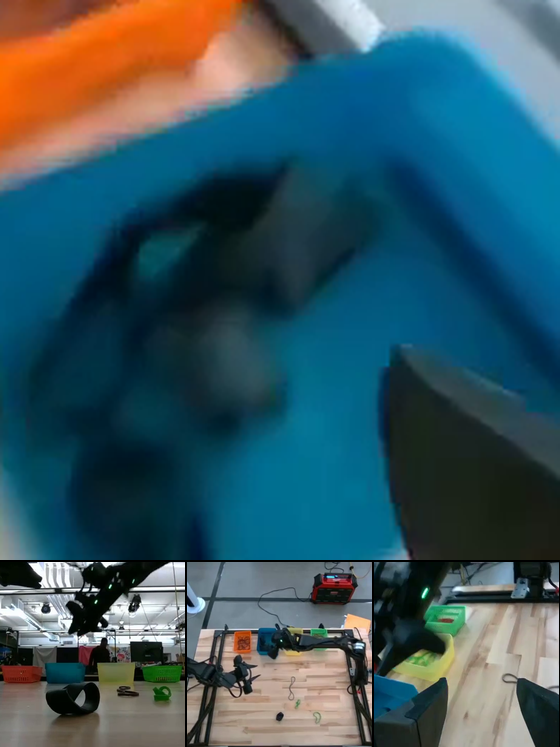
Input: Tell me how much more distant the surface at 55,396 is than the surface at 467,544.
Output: 17 centimetres
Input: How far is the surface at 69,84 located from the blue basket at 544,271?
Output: 16 centimetres
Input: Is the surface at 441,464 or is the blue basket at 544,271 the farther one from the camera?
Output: The blue basket at 544,271
